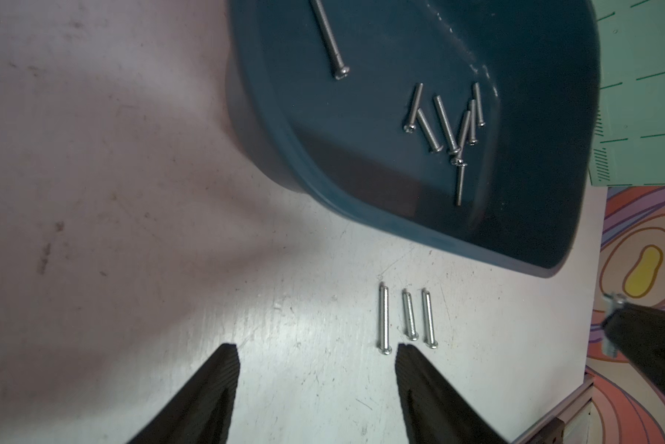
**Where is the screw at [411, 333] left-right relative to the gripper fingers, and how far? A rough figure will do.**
Right by 0.07 m

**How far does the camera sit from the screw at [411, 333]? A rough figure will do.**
0.18 m

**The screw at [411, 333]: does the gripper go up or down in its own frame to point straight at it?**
Down

